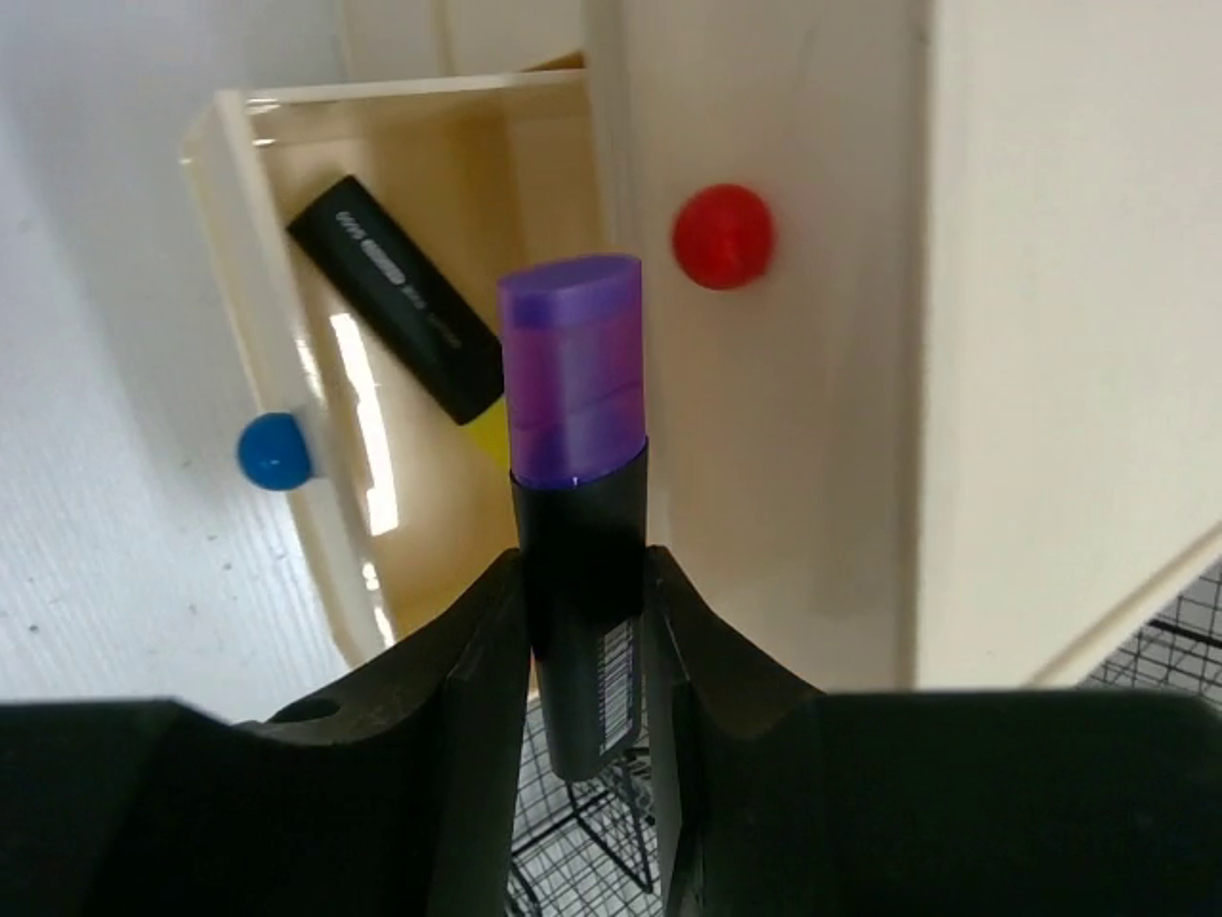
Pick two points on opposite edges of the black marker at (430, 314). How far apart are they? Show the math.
Real size ≈ 2.5 cm
Endpoints: (389, 351), (455, 293)
Apparent size = √((455 - 389)² + (351 - 293)²) = 88 px
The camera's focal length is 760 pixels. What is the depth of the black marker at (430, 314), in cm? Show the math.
Depth = focal length · real size / apparent size = 760 · 2.5 / 88 = 21.6 cm
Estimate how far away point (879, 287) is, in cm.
12.0
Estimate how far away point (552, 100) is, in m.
0.18
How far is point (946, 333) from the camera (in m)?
0.12
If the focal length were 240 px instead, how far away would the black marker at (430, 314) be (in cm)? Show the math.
Depth = focal length · real size / apparent size = 240 · 2.5 / 88 = 6.8 cm
